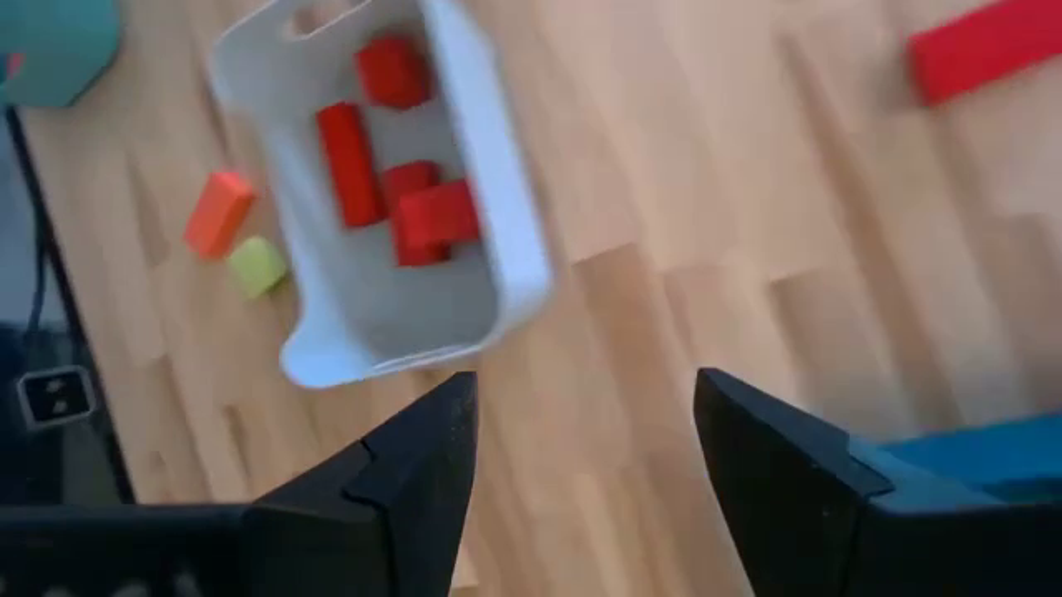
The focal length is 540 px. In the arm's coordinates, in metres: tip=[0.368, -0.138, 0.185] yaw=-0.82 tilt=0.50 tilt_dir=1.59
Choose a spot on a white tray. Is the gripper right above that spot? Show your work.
White tray: at (498, 249)
Going straight down, the gripper lands at: (696, 325)
Offset right in the image ≈ -0.085 m
Offset up in the image ≈ 0.038 m
Image right, in the arm's axes = (cos(yaw), sin(yaw)) = (cos(-0.82), sin(-0.82)) = (0.682, -0.731)
Image up, in the arm's axes = (-sin(yaw), cos(yaw)) = (0.731, 0.682)
Move = offset right * image right + offset up * image up = -0.085 * (0.682, -0.731) + 0.038 * (0.731, 0.682) = (-0.030, 0.088) m
Goal = tip + move = (0.368, -0.138) + (-0.030, 0.088) = (0.338, -0.050) m
Distance to move = sqrt((-0.030)^2 + 0.088^2) = 0.093 m
Lined up (within 0.02 m)? 0.093 >= 0.02, so no
